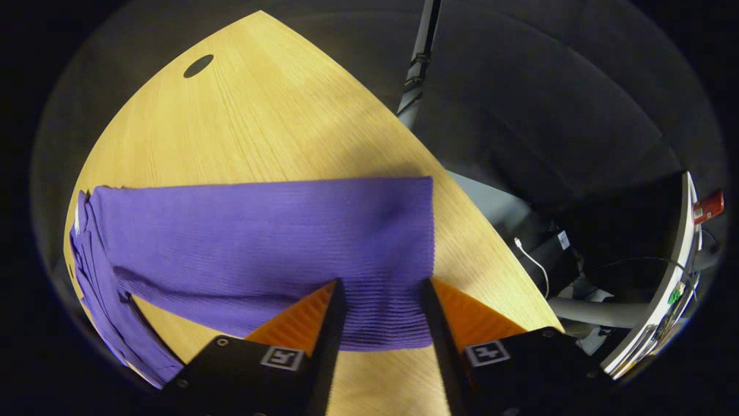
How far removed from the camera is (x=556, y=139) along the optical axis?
1.495ft

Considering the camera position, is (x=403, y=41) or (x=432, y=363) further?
(x=403, y=41)

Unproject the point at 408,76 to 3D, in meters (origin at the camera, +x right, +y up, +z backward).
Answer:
(0.127, 0.495, -0.666)

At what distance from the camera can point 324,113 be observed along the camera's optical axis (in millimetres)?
176

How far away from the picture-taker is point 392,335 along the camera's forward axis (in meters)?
0.130

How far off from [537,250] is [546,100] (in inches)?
16.17

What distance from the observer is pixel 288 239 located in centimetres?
14.9

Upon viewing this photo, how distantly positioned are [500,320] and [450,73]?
701 mm

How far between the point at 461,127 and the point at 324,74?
661mm

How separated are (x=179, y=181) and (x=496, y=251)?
27.9 centimetres

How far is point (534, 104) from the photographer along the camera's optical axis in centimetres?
43.0

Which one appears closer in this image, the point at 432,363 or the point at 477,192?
the point at 432,363

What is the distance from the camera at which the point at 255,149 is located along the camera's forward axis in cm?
17.2

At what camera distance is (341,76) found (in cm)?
18.5

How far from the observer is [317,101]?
17.9 centimetres

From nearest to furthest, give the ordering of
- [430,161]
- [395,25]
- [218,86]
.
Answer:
[430,161], [218,86], [395,25]

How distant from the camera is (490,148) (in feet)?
2.288

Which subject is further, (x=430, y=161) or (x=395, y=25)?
(x=395, y=25)

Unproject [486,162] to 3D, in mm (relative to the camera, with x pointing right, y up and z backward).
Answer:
(428, 183, -773)

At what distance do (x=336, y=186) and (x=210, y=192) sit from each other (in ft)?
0.353

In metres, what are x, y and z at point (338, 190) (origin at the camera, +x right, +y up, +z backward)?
(-0.021, 0.013, -0.157)

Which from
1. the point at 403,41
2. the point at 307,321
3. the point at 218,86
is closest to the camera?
the point at 307,321

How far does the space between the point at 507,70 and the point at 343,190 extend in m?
0.564
